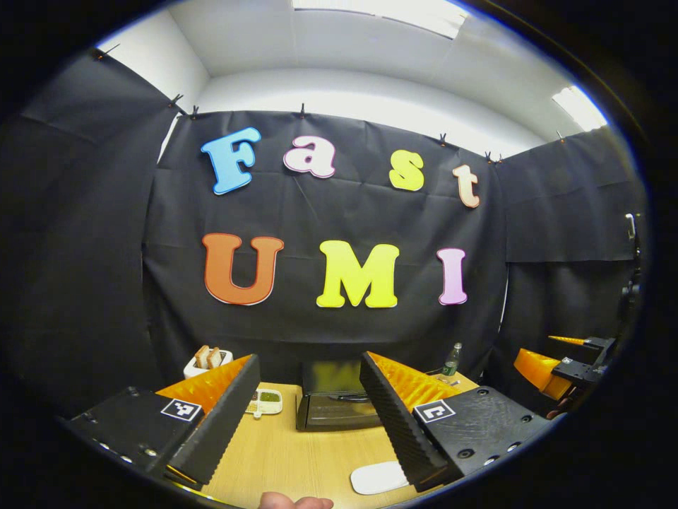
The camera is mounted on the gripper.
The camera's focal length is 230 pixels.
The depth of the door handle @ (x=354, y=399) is 41.0 centimetres.
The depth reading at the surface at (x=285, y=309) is 77.8 centimetres.
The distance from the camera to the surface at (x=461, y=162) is 101.2 centimetres.
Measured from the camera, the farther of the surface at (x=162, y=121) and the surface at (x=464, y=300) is the surface at (x=464, y=300).
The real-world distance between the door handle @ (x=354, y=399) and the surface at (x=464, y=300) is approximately 76.3 centimetres.
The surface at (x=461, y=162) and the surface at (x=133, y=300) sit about 164.7 centimetres from each other.
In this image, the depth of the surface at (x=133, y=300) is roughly 52.5 centimetres.
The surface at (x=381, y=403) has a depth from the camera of 9.6 centimetres.
